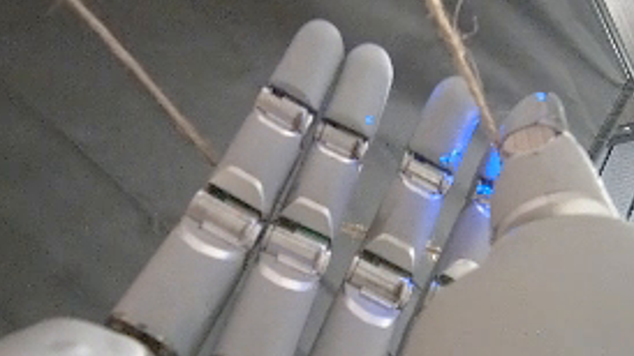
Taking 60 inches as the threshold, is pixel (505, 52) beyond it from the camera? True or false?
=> false
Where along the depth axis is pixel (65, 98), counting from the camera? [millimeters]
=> About 517 millimeters from the camera.
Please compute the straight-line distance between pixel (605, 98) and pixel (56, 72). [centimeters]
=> roughly 97 centimeters
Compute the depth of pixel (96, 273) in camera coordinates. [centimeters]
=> About 50 centimeters.
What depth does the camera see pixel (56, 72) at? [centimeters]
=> Its depth is about 52 centimeters.
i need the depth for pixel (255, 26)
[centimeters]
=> Somewhere near 64 centimeters.
